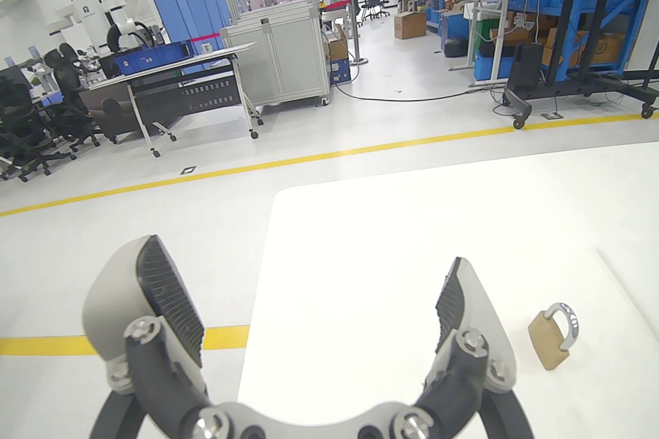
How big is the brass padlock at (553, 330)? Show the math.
Real size ≈ 4.2 cm
Opposite edges: (543, 311), (568, 356)
Apparent size = √((568 - 543)² + (356 - 311)²) = 51 px
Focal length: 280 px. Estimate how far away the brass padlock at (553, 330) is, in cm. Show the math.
Depth = focal length · real size / apparent size = 280 · 4.2 / 51 = 23.1 cm
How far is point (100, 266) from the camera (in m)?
1.703
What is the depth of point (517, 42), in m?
2.550
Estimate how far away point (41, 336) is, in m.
1.364
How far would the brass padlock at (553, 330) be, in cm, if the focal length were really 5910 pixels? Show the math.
Depth = focal length · real size / apparent size = 5910 · 4.2 / 51 = 486.7 cm
